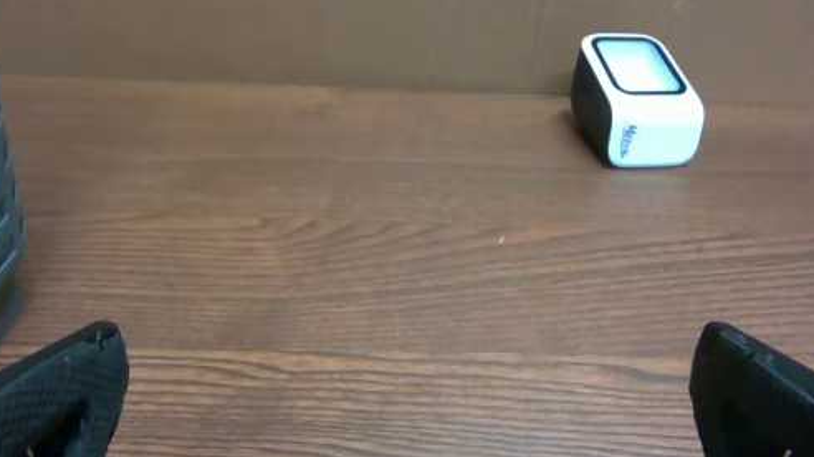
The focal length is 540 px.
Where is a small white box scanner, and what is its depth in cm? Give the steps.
Position in the image: (636, 101)
Opposite edges: (571, 101), (700, 101)
Apparent size = 700 - 571 = 129 px
Real size: about 11.6 cm
Depth = focal length * real size / apparent size = 540 * 11.6 / 129 = 48.6 cm
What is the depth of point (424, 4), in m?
0.59
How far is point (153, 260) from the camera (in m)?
0.36
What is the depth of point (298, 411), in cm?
26.8
